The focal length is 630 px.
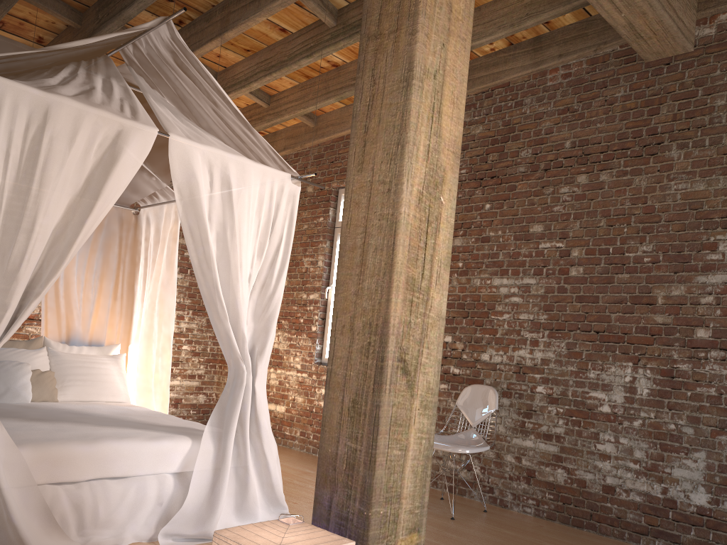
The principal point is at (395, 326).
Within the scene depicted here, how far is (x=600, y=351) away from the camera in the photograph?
4261 mm

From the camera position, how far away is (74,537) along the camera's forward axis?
9.83 ft

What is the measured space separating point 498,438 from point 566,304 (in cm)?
113

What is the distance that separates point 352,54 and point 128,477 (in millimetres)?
3751

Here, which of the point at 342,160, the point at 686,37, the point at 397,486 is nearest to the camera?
the point at 397,486

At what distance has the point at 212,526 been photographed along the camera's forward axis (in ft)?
10.8

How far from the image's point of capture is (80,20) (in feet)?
15.7

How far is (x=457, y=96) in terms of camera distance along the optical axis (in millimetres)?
2200

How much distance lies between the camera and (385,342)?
2.00 metres

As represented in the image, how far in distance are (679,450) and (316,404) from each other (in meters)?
3.43

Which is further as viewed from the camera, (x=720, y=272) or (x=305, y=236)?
(x=305, y=236)

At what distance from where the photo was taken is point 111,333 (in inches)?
207

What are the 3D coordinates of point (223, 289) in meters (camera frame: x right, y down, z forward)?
(-0.97, -0.21, 3.54)

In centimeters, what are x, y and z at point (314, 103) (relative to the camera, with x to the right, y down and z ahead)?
(-72, -200, 560)

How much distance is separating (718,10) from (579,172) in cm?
125

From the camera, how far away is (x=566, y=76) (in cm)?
463

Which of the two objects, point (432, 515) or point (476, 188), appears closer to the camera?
point (432, 515)

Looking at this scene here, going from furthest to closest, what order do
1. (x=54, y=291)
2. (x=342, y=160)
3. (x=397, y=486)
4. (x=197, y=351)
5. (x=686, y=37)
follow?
(x=197, y=351) → (x=342, y=160) → (x=54, y=291) → (x=686, y=37) → (x=397, y=486)

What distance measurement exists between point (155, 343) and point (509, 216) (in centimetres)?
294

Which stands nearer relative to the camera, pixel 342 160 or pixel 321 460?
pixel 321 460

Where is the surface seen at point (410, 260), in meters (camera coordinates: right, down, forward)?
(0.05, -0.22, 2.05)

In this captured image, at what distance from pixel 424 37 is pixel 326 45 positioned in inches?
113

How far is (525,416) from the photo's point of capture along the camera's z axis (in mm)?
4599
